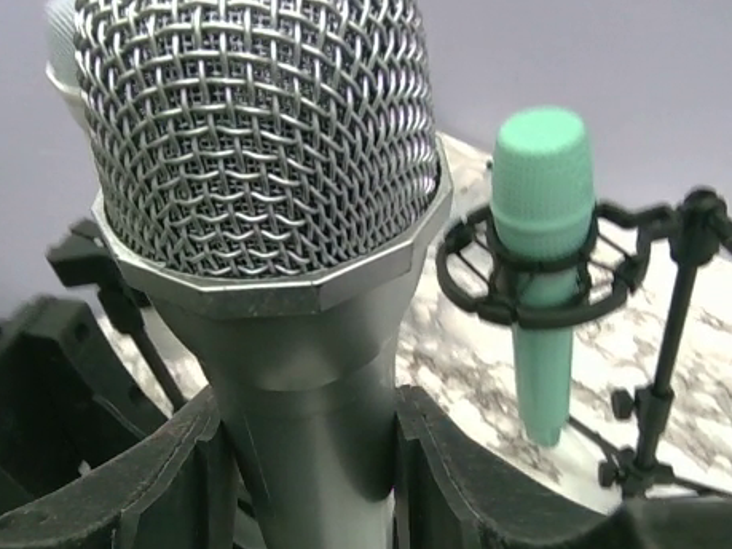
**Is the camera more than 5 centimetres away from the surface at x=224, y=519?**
yes

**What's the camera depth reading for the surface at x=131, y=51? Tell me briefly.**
Estimated at 7.2 centimetres.

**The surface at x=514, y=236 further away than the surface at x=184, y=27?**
yes

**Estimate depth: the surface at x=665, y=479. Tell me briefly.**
Estimated at 46.3 centimetres.

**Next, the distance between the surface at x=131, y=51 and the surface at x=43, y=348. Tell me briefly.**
They're about 15.4 centimetres apart.

